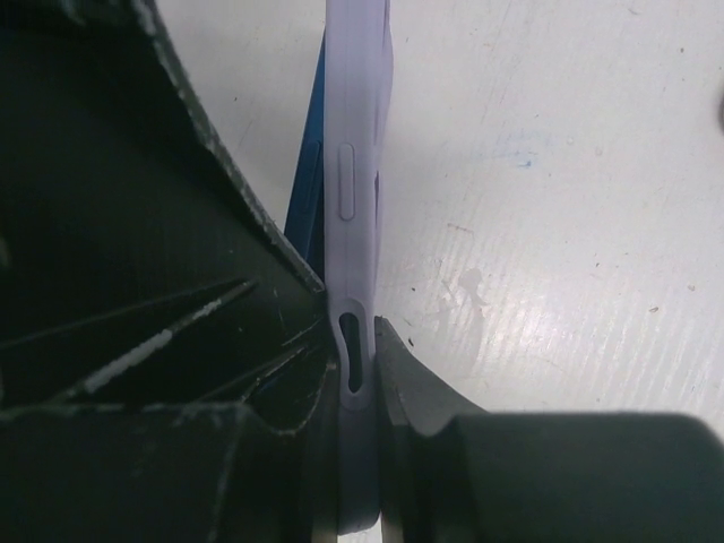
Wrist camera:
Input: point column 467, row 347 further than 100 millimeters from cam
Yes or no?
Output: Yes
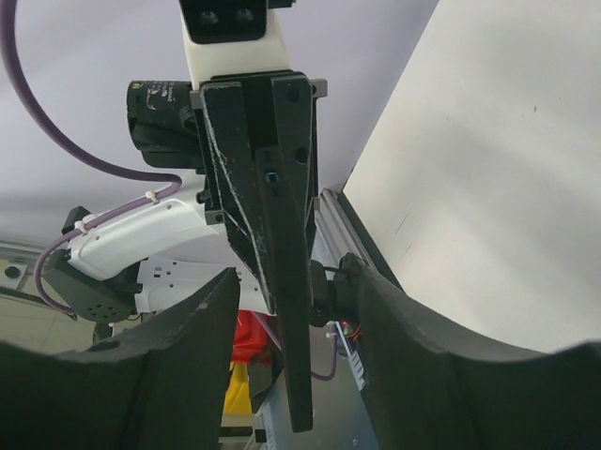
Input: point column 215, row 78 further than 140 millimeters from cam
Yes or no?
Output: Yes
